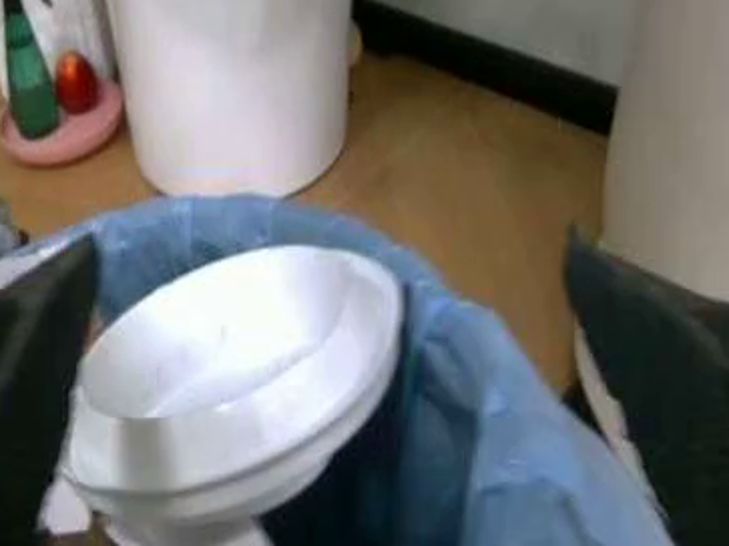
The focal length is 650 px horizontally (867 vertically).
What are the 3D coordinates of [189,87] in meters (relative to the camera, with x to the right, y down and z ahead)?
(-0.228, -0.183, 0.829)

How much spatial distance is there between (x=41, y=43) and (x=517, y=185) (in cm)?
78.5

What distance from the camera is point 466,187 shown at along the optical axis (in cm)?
97.2

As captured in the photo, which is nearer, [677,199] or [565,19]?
[677,199]

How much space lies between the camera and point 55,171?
0.988m

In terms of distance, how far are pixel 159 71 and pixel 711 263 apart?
645mm

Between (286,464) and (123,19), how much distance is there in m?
0.819

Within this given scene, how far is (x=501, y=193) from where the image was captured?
0.964m

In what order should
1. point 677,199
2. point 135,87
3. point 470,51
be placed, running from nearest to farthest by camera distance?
point 677,199 → point 135,87 → point 470,51

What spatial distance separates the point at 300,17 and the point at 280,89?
0.075m

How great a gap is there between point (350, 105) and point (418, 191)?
0.768 feet

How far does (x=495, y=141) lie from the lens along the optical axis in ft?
3.457

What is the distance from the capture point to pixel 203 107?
843mm

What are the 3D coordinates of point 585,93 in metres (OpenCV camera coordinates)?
(0.334, -0.207, 1.056)

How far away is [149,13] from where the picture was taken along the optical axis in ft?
2.605

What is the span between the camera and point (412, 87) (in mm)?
1171

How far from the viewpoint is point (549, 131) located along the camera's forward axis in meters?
1.076

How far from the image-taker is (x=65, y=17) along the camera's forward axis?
103.7 cm

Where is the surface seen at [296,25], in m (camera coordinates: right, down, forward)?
(-0.088, -0.240, 0.834)

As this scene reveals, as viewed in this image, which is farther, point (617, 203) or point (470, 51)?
point (470, 51)

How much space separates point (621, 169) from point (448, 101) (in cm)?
58.6

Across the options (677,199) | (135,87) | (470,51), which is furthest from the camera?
(470,51)
